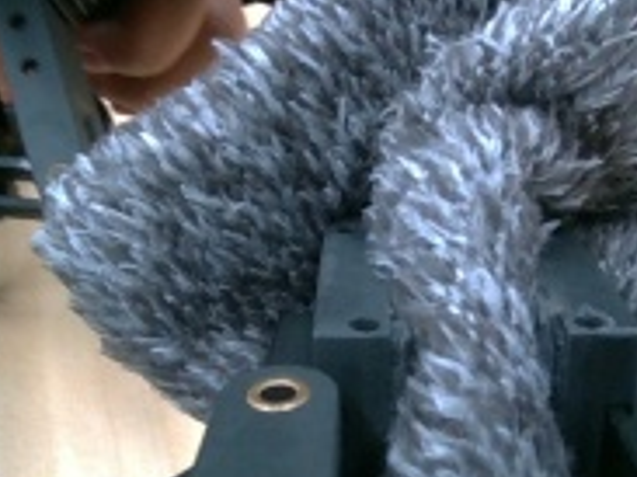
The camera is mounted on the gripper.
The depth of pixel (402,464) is 7.1 centimetres.
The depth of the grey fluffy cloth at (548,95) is 8.4 centimetres.
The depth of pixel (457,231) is 7.9 centimetres.
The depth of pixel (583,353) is 7.3 centimetres.
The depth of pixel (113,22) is 18.5 centimetres.
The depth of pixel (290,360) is 8.1 centimetres.
